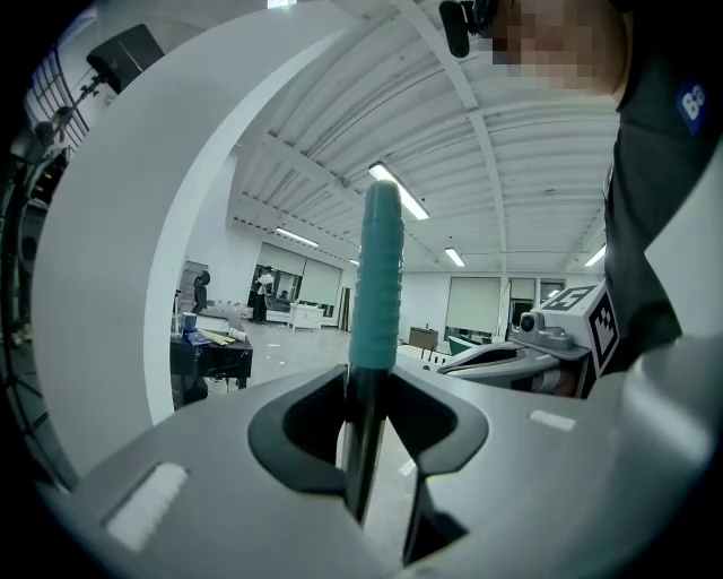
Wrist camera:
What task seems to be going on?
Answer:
The gripper seems to be holding up a tool-like object with a teal handle, perhaps to move it somewhere.
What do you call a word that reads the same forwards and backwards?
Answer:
A palindrome
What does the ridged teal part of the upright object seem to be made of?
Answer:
It seems to be made of rubber or plastic.
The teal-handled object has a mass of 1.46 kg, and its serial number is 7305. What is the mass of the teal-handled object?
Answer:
1.46 kg
At what distance from the camera does the pole at column 365, row 418 appear?
Answer:
about 0.08 meters
the depth at the teal grip at column 376, row 271?
Answer:
about 0.08 meters
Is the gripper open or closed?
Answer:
It is partly closed, with its dark jaws around an upright object.
